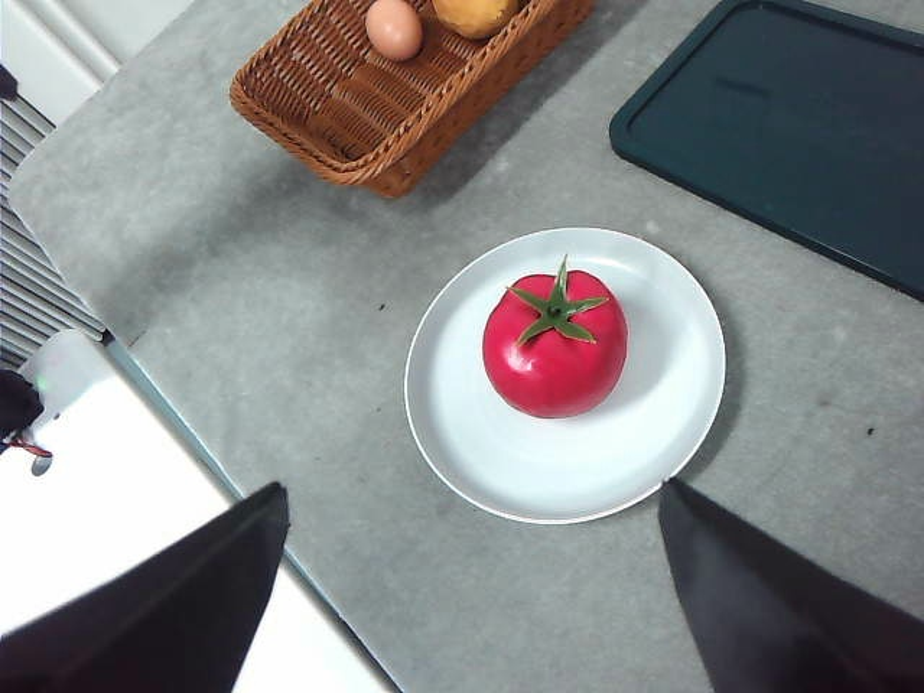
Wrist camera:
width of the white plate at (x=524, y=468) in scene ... 183 millimetres.
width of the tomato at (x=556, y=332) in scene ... 78 millimetres.
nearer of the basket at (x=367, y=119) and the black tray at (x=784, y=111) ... The black tray.
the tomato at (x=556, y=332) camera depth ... 330 millimetres.
